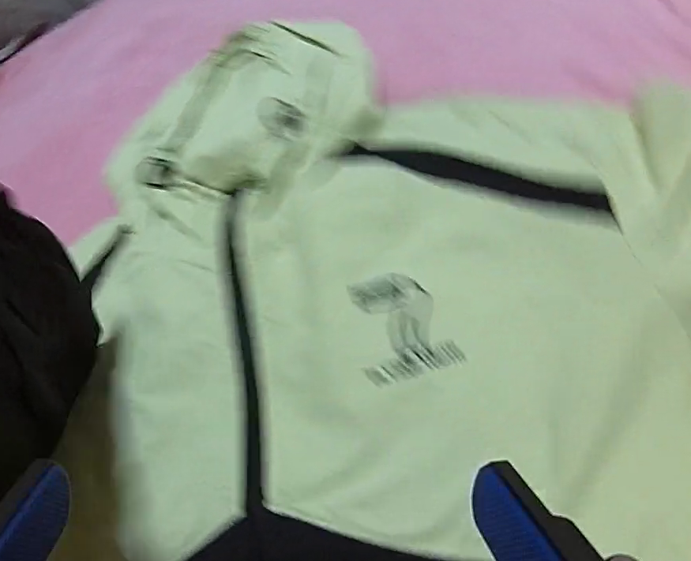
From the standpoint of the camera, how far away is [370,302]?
0.892ft

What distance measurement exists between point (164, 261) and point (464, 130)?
0.775 ft

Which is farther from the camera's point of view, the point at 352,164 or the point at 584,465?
the point at 352,164

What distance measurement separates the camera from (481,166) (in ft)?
0.99

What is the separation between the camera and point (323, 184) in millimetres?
328

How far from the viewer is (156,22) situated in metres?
0.73

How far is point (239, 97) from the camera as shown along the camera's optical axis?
1.395 ft

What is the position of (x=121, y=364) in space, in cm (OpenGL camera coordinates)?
(-15.0, -5.6, -29.6)

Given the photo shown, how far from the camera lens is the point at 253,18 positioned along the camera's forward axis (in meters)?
0.58

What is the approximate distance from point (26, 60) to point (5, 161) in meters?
0.68

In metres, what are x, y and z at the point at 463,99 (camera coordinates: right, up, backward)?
(0.095, 0.138, -0.345)

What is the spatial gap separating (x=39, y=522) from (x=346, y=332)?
19.9 cm

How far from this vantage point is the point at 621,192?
0.858 feet

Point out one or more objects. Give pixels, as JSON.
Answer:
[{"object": "lifted black sleeve", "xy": [9, 301]}]

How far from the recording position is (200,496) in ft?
0.77

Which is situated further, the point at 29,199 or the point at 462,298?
the point at 29,199

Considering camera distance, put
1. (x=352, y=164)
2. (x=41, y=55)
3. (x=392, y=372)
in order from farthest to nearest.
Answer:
(x=41, y=55), (x=352, y=164), (x=392, y=372)

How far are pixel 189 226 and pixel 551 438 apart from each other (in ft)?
0.92
